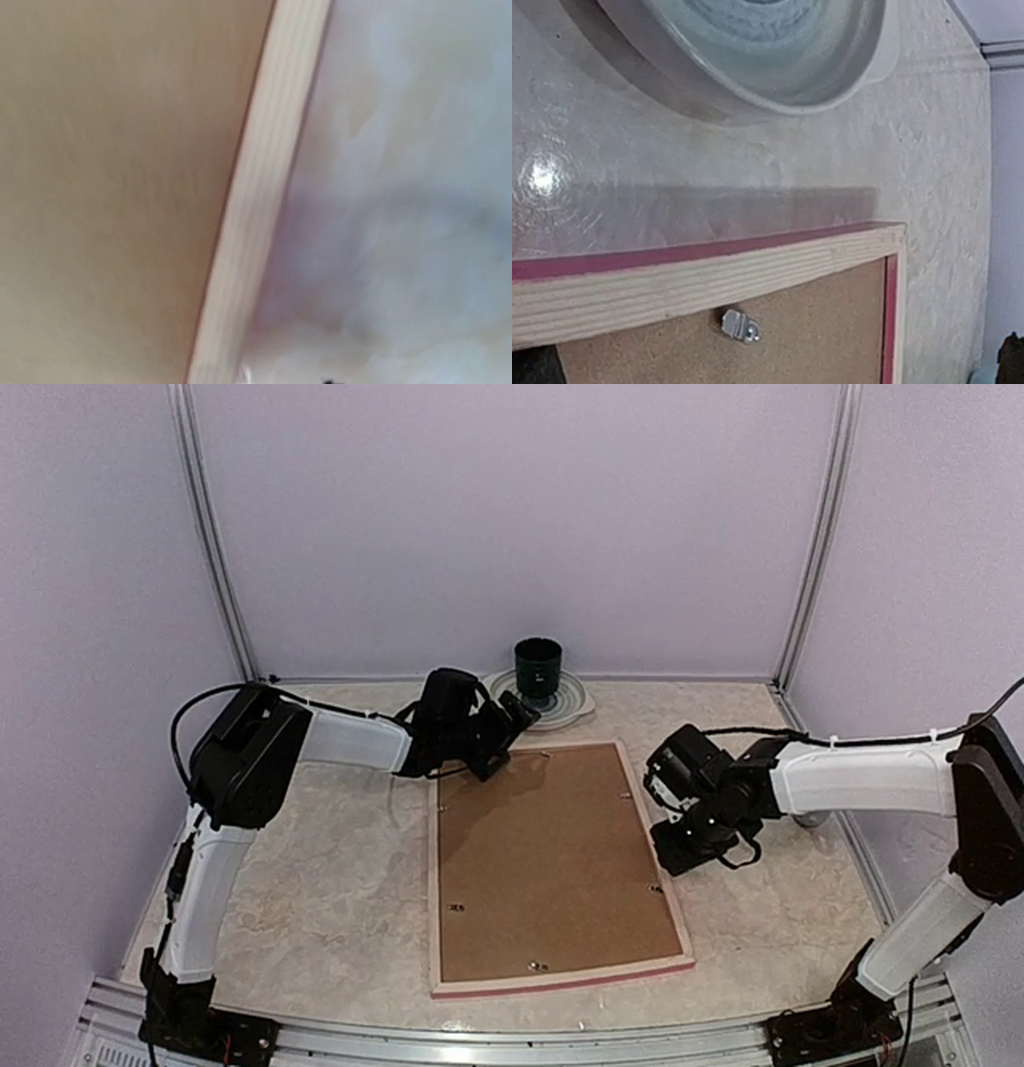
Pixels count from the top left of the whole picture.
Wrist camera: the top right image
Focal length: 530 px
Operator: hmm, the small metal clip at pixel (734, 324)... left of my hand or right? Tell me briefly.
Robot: Should be left.
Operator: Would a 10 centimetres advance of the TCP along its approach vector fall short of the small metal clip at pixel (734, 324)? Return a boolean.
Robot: false
